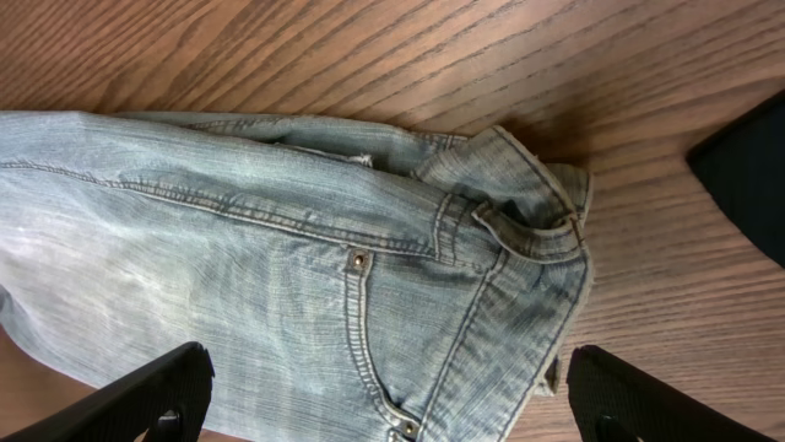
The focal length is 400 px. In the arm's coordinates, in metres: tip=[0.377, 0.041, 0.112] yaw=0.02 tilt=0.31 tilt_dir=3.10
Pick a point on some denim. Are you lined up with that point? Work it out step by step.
Denim: at (358, 251)
Spot straight below the gripper: (456, 213)
Offset right in the image ≈ -0.049 m
Offset up in the image ≈ -0.027 m
Image right, in the arm's axes = (cos(yaw), sin(yaw)) = (cos(0.02), sin(0.02)) = (1.000, 0.020)
Image up, in the arm's axes = (-sin(yaw), cos(yaw)) = (-0.020, 1.000)
Move = offset right * image right + offset up * image up = -0.049 * (1.000, 0.020) + (-0.027) * (-0.020, 1.000) = (-0.048, -0.028) m
Goal = tip + move = (0.377, 0.041) + (-0.048, -0.028) = (0.329, 0.013) m
Length of the move = sqrt((-0.048)^2 + (-0.028)^2) = 0.056 m
Lined up (within 0.02 m)? 0.056 >= 0.02, so no
